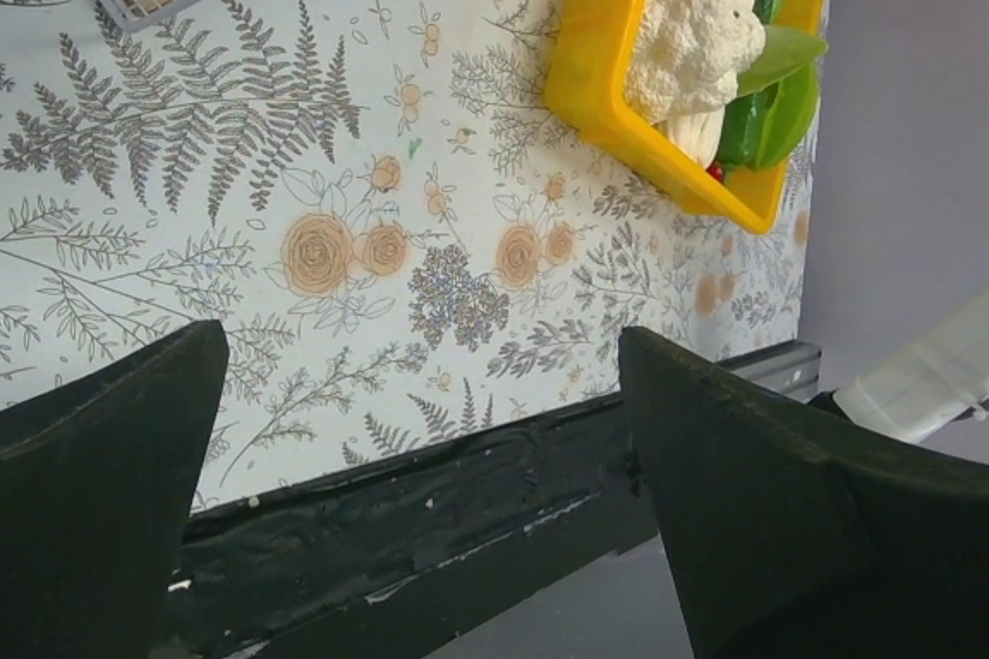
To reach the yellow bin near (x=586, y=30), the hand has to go right.
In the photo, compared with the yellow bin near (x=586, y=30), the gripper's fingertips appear lower.
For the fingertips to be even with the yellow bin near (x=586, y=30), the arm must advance 28 cm.
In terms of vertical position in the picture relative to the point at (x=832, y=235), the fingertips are further down.
